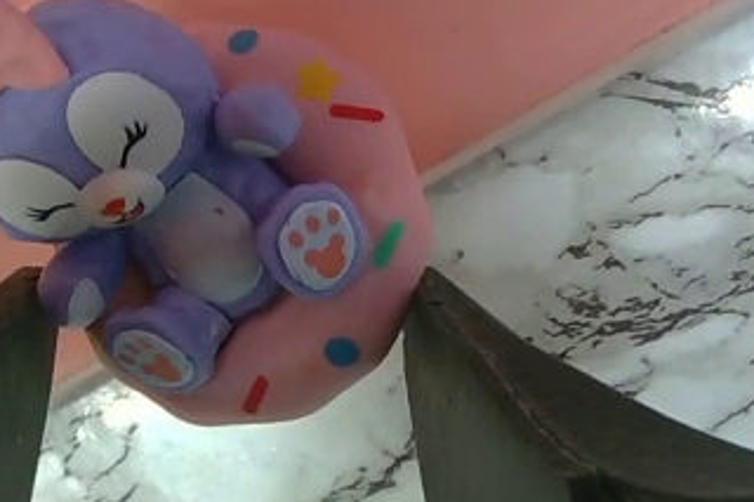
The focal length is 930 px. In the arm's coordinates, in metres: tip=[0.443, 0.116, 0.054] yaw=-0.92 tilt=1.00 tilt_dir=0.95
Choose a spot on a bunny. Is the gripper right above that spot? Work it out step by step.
Bunny: at (81, 111)
Going straight down, the gripper lands at: (225, 292)
Offset right in the picture ~ 0.001 m
Offset up in the picture ~ 0.024 m
Picture right, in the arm's axes = (cos(yaw), sin(yaw)) = (cos(-0.92), sin(-0.92)) = (0.606, -0.796)
Picture up, in the arm's axes = (-sin(yaw), cos(yaw)) = (0.796, 0.606)
Move = offset right * picture right + offset up * picture up = 0.001 * (0.606, -0.796) + 0.024 * (0.796, 0.606) = (0.020, 0.014) m
Target = tip + move = (0.443, 0.116) + (0.020, 0.014) = (0.463, 0.130) m
Length of the move = sqrt(0.020**2 + 0.014**2) = 0.024 m
Lined up (within 0.02 m)? 0.024 >= 0.02, so no
